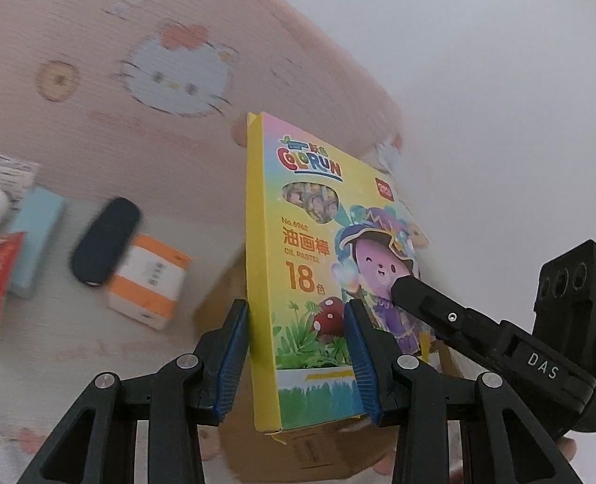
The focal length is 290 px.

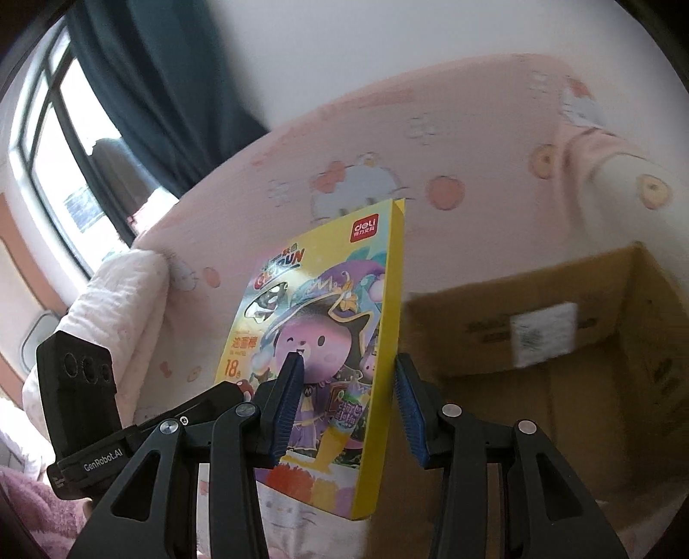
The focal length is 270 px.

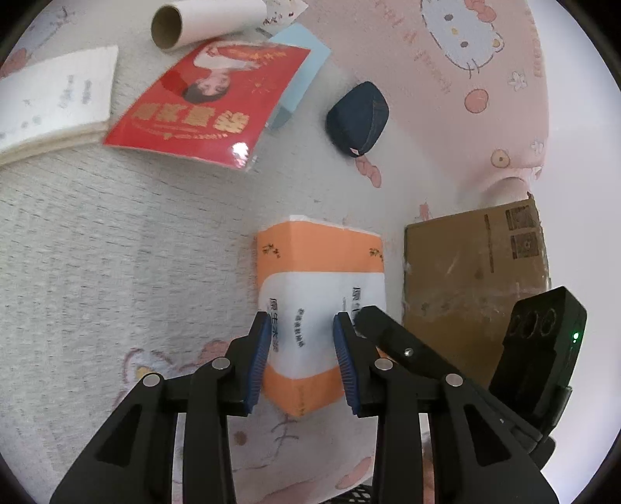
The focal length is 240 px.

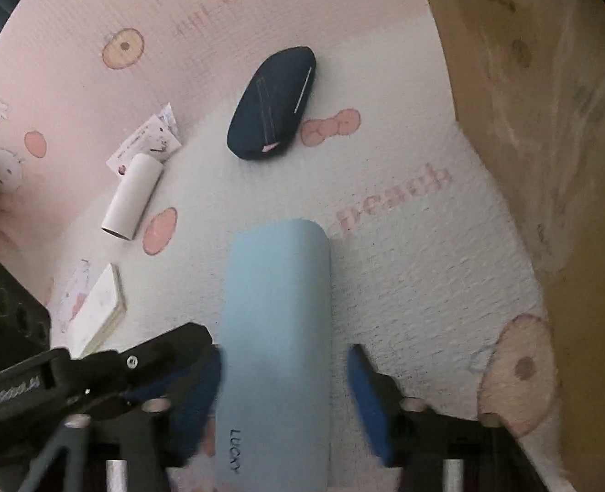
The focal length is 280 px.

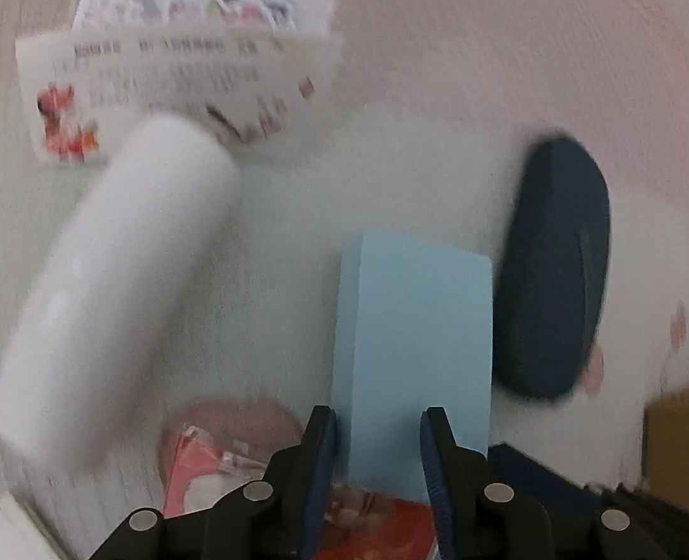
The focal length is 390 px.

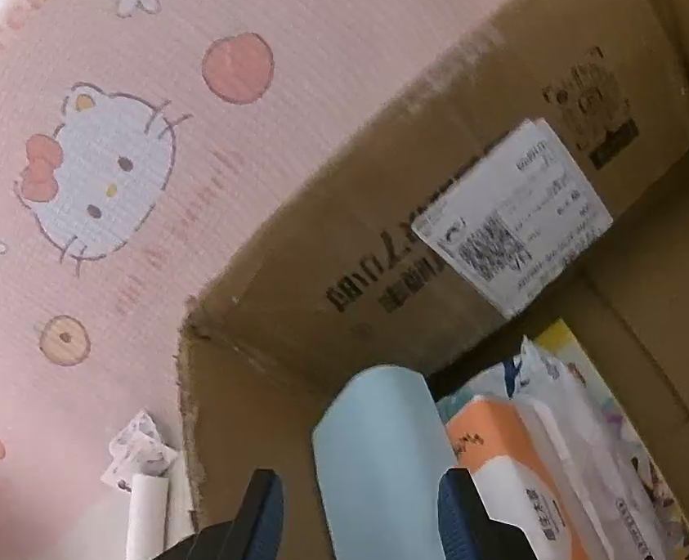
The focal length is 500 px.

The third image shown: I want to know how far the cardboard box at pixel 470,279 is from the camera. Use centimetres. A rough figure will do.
22
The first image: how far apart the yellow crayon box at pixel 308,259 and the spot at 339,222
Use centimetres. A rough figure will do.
4
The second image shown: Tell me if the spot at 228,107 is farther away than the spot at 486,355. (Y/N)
Y.
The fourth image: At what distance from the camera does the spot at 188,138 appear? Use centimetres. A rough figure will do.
31
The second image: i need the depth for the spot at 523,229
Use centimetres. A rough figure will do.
40
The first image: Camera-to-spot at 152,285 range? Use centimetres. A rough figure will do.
32
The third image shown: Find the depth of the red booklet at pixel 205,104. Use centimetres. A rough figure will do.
10
